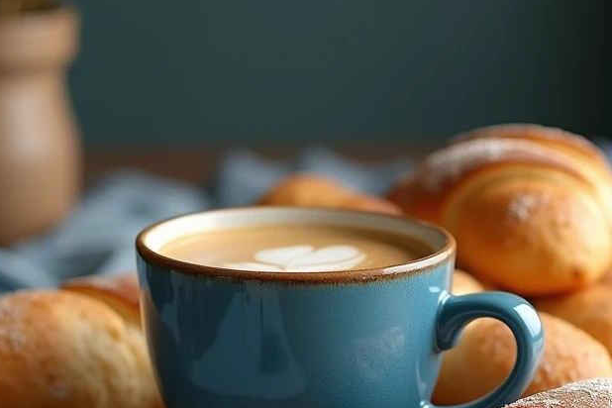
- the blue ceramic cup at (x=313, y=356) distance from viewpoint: 59.8 centimeters
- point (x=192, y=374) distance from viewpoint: 61.0 centimeters
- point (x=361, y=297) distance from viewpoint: 59.6 centimeters
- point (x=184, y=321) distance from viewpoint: 60.7 centimeters
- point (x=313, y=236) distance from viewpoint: 66.5 centimeters
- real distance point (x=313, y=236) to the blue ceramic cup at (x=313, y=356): 7.5 centimeters
